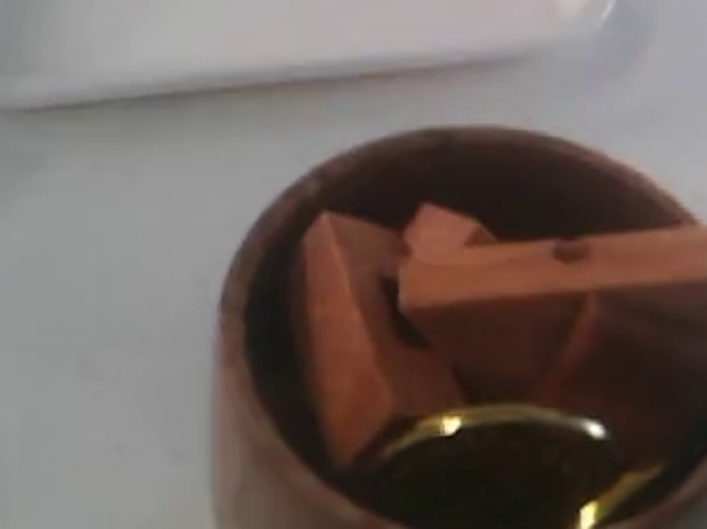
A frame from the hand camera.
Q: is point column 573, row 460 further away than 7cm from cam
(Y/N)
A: Y
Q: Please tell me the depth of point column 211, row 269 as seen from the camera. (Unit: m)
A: 0.236
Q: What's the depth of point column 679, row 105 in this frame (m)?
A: 0.270
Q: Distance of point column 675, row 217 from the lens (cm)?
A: 13.7
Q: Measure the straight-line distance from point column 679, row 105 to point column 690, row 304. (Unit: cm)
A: 16.0
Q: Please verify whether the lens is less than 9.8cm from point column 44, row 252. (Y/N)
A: N
